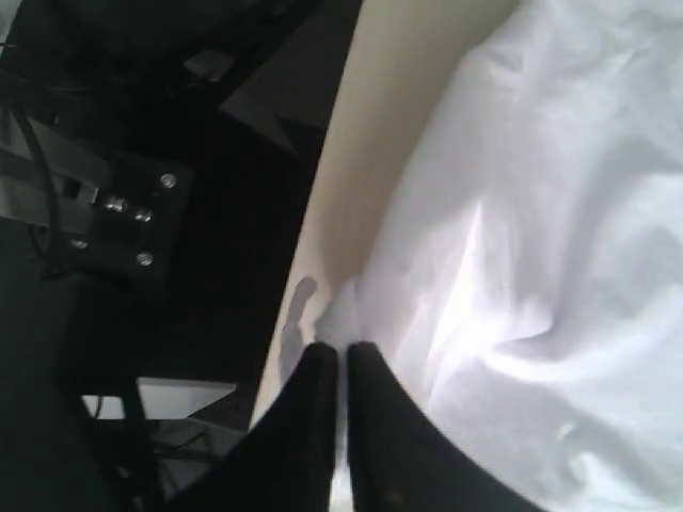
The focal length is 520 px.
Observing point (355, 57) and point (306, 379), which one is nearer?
point (306, 379)

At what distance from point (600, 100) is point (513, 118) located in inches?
2.18

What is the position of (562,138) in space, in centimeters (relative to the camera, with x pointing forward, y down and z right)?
(31.9, -5.9, 13.4)

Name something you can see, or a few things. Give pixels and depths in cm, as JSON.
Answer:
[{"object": "shirt", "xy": [534, 268], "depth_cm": 31.3}]

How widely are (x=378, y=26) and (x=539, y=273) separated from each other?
0.655 feet

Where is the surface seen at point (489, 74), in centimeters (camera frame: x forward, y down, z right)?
(30.8, -9.4, 8.7)

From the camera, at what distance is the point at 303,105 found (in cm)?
38.3

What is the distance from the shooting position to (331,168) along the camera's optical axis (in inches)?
13.98

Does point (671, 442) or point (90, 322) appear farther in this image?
point (90, 322)

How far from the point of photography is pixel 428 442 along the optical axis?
77 mm

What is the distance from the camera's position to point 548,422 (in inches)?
11.79

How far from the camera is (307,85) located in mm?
382

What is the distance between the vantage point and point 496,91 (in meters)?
0.310

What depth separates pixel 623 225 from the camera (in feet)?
0.998

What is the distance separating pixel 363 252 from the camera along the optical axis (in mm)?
350

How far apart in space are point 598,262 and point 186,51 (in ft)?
0.982

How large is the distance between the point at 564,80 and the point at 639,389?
7.32 inches

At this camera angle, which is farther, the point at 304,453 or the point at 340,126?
the point at 340,126
